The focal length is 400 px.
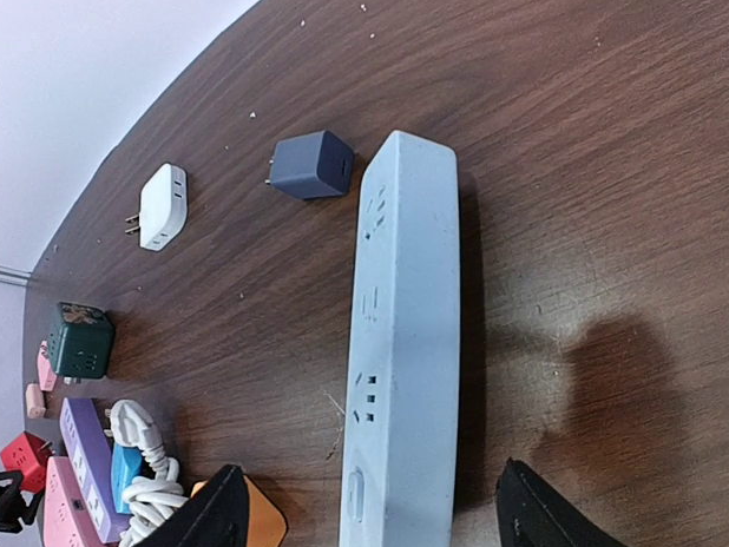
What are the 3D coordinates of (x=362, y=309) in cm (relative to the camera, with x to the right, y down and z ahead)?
(-0.1, 1.3, 14.9)

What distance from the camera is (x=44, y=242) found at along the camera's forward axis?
24.16 inches

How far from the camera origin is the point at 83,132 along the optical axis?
43.3cm

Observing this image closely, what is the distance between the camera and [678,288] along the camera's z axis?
11.7cm

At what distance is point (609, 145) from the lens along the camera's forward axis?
0.141 meters

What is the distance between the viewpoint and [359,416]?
0.441ft

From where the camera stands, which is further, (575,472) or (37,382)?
(37,382)

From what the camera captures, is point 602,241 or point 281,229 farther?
point 281,229

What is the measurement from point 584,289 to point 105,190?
1.703 ft

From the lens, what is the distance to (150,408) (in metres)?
0.279

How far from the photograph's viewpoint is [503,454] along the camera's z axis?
0.141 meters

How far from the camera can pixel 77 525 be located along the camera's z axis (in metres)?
0.297

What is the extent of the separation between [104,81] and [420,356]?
49.4 centimetres

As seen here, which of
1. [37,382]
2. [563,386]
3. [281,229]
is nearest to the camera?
[563,386]

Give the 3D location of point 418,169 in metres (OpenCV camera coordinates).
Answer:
(0.020, -0.038, 0.143)

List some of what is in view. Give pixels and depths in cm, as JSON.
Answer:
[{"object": "strip", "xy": [402, 336], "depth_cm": 12.3}]

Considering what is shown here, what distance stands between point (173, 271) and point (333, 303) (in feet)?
0.530

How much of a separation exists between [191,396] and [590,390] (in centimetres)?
24.1
